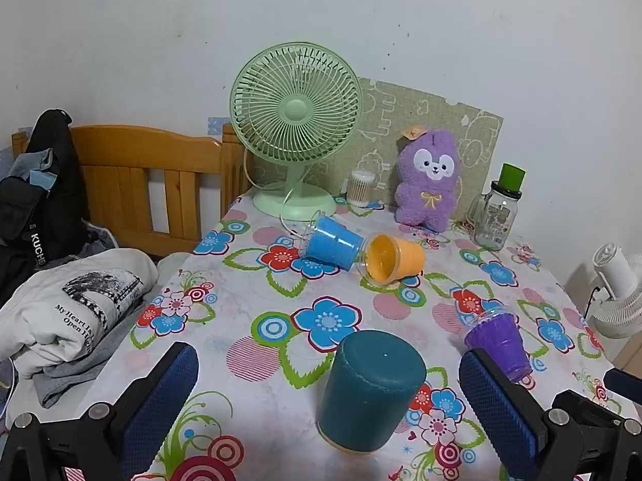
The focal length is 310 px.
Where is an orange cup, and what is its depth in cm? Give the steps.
Pixel: (393, 257)
Opposite edges: (365, 263), (423, 250)
Apparent size = sqrt((423 - 365)^2 + (263 - 250)^2) = 59 px
Real size: about 9.0 cm
Distance from the camera = focal length * real size / apparent size = 310 * 9.0 / 59 = 47.3 cm
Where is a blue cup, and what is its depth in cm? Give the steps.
Pixel: (332, 242)
Opposite edges: (310, 234), (358, 252)
Apparent size = sqrt((358 - 310)^2 + (252 - 234)^2) = 51 px
Real size: about 7.2 cm
Distance from the camera = focal length * real size / apparent size = 310 * 7.2 / 51 = 43.8 cm
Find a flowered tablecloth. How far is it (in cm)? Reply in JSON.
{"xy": [272, 307], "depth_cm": 37.8}
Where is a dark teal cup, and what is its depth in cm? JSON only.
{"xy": [369, 391], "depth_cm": 18.2}
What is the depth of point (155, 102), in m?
0.635
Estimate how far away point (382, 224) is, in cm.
63.5
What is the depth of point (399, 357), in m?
0.199
